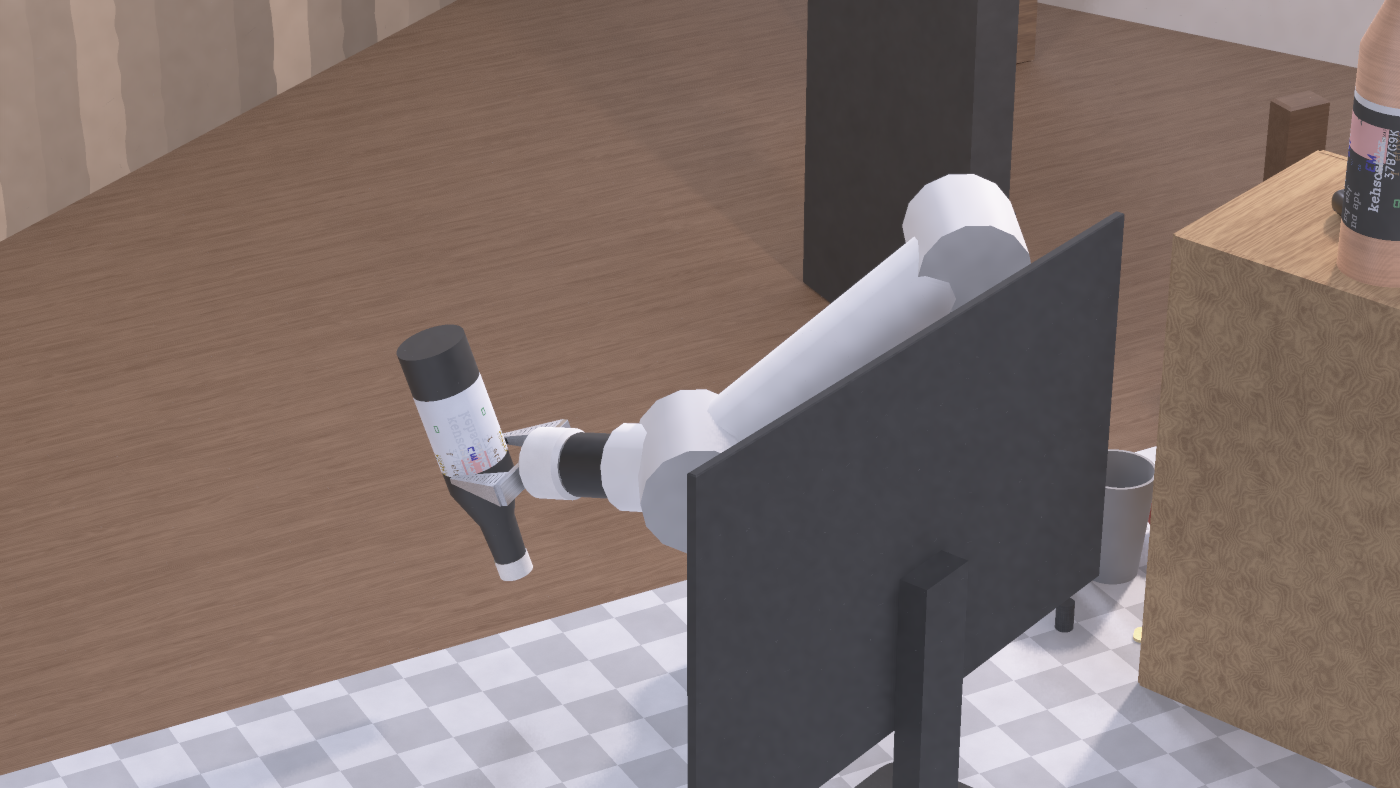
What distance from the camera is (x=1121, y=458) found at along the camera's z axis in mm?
2866

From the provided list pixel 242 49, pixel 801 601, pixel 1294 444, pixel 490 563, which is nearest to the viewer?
pixel 801 601

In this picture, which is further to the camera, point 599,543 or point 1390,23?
point 599,543

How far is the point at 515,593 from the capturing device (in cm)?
427.6

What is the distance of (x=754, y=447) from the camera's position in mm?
2121

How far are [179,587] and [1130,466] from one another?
71.72 inches

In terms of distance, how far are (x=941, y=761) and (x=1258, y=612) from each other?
344 mm

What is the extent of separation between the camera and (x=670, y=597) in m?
2.841

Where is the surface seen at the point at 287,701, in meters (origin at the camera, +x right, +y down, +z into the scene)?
(-0.358, 0.267, 2.690)

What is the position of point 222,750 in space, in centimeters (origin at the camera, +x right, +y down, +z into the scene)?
(-40.4, 30.2, 262.4)

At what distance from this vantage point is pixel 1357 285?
2.429 m

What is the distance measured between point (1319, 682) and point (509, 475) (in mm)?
694

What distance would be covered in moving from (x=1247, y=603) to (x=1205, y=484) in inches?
4.26

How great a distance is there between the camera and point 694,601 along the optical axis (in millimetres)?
2122

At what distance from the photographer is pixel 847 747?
234.9 centimetres

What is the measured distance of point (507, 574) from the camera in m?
2.684

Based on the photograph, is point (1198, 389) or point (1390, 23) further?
point (1198, 389)
